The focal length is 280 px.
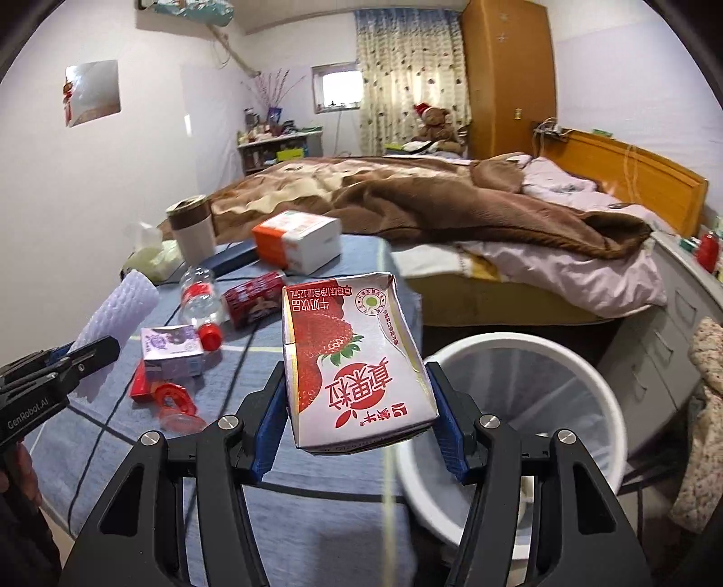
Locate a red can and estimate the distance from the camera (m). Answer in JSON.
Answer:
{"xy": [253, 300], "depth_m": 0.328}

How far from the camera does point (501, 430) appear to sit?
6.9 cm

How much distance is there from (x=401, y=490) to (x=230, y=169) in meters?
2.62

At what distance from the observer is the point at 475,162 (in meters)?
1.00

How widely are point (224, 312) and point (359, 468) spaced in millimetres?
237

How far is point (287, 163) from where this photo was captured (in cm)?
171.5

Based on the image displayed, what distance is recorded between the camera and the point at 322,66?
6.530 ft

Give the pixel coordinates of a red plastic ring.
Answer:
[174, 398]

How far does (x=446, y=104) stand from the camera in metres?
2.01

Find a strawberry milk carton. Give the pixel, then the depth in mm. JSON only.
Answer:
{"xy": [356, 361], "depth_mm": 100}

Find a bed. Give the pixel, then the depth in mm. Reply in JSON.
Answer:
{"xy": [452, 203], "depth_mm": 652}

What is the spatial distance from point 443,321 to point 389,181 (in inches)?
16.64

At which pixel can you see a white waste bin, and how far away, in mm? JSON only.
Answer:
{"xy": [519, 356], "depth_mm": 283}

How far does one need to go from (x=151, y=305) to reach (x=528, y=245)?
2.385ft

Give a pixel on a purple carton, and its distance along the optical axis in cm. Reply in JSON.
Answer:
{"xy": [171, 352], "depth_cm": 24.4}

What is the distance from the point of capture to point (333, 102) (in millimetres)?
2261

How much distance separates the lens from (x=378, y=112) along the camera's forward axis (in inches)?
86.05

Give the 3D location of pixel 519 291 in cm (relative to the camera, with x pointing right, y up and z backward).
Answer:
(41.9, 2.1, -61.8)

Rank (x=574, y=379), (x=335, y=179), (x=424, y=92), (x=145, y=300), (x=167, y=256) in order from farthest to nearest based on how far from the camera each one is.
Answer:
(x=424, y=92) > (x=335, y=179) > (x=167, y=256) > (x=574, y=379) > (x=145, y=300)

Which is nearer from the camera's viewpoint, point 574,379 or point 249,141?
point 574,379

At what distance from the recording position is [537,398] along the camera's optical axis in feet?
0.94

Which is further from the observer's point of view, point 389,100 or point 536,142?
point 389,100

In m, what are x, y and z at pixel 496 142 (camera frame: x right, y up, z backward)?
(1.009, 1.117, -1.561)
